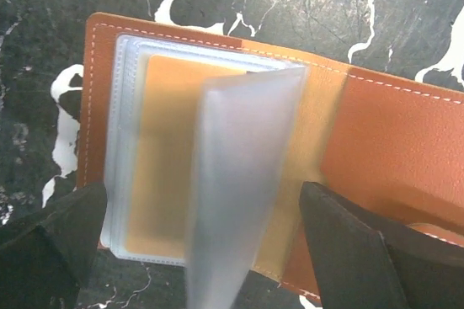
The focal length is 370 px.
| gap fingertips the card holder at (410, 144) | 85 millimeters |
